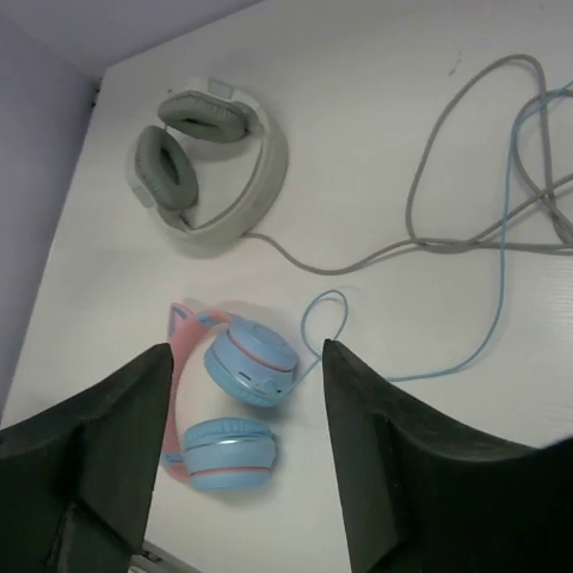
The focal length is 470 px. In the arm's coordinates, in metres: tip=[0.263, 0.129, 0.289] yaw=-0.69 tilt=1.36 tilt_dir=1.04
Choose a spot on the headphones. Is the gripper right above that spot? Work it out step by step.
Headphones: pixel (226, 453)
Spot straight below the gripper: (473, 435)
Gap right in the picture ≈ -0.176 m
Gap up in the picture ≈ -0.005 m
Picture right, in the arm's axes = (cos(yaw), sin(yaw)) = (cos(-0.69), sin(-0.69)) = (0.771, -0.637)
Picture up, in the arm's axes = (-sin(yaw), cos(yaw)) = (0.637, 0.771)
Move = gap right * picture right + gap up * picture up = -0.176 * (0.771, -0.637) + (-0.005) * (0.637, 0.771) = (-0.139, 0.108) m
New position = tip + move = (0.263, 0.129) + (-0.139, 0.108) = (0.124, 0.237) m
Distance to move = sqrt((-0.139)^2 + 0.108^2) = 0.176 m
Lined up (within 0.02 m)? 0.176 >= 0.02, so no
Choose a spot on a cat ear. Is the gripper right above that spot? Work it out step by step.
Cat ear: pixel (180, 313)
Spot straight below the gripper: (473, 435)
Gap right in the picture ≈ -0.275 m
Gap up in the picture ≈ 0.153 m
Picture right, in the arm's axes = (cos(yaw), sin(yaw)) = (cos(-0.69), sin(-0.69)) = (0.771, -0.637)
Picture up, in the arm's axes = (-sin(yaw), cos(yaw)) = (0.637, 0.771)
Move = gap right * picture right + gap up * picture up = -0.275 * (0.771, -0.637) + 0.153 * (0.637, 0.771) = (-0.115, 0.293) m
New position = tip + move = (0.263, 0.129) + (-0.115, 0.293) = (0.148, 0.422) m
Distance to move = sqrt((-0.115)^2 + 0.293^2) = 0.315 m
Lined up (within 0.02 m)? 0.315 >= 0.02, so no
